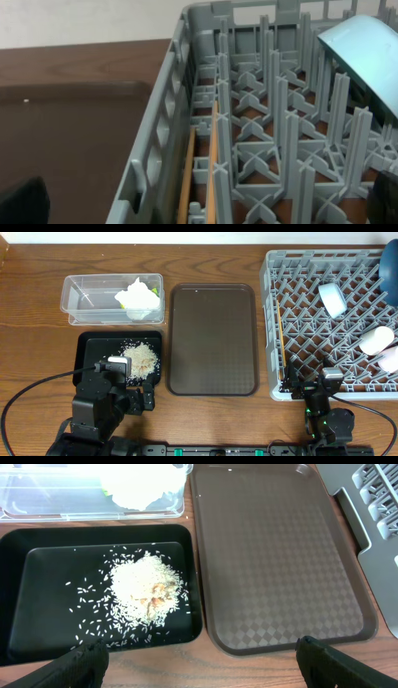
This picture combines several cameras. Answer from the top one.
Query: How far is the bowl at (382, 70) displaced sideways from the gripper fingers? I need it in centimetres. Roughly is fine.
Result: right by 15 cm
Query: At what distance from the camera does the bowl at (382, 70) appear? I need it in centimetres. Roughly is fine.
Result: 27 cm
